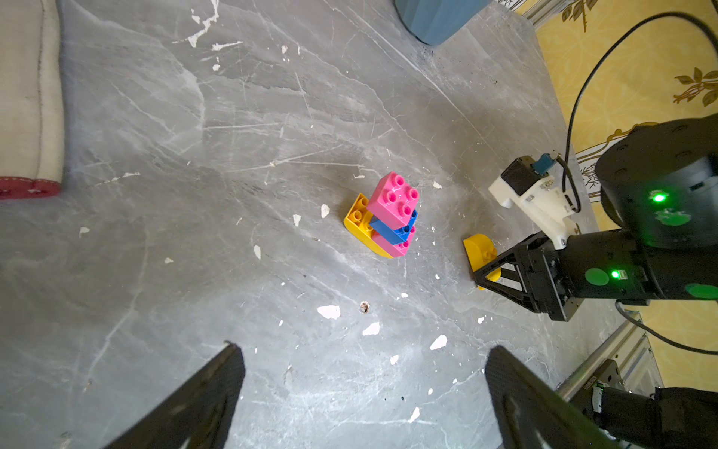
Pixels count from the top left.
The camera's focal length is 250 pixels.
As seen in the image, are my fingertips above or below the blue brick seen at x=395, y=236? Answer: Below.
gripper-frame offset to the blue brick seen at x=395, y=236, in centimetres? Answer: right: 3.0, down: 2.6, forward: 12.9
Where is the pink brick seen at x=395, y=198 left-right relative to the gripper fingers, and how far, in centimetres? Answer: right: 2.6
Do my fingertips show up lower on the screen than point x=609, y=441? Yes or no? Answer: No.
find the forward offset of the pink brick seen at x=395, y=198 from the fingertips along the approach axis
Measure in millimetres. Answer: 118
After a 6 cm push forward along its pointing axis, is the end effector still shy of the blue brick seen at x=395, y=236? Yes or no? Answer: Yes.
